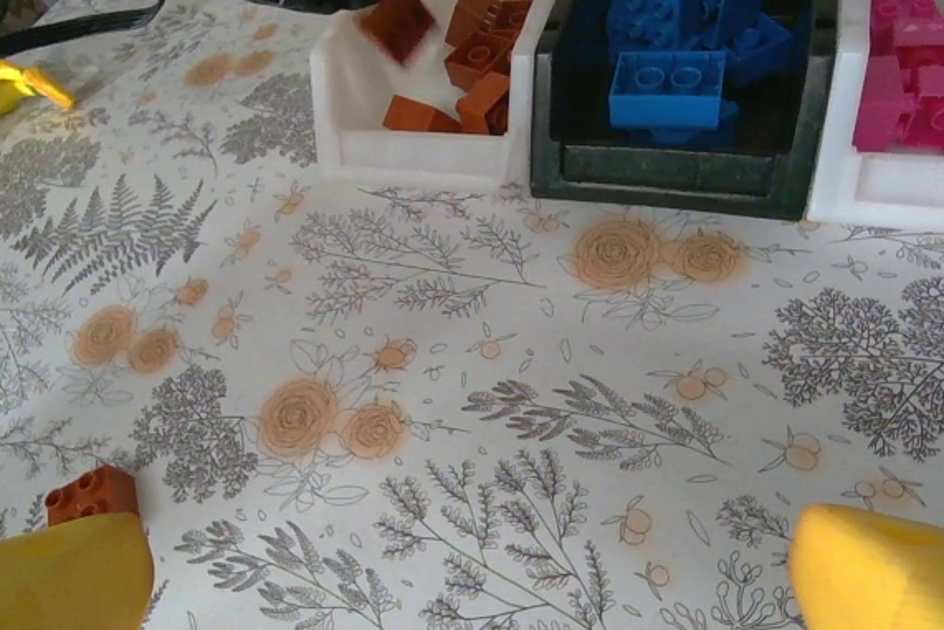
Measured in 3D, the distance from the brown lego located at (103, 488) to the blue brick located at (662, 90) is 311 mm.
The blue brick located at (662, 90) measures 48 mm across.
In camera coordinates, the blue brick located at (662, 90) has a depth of 291 mm.
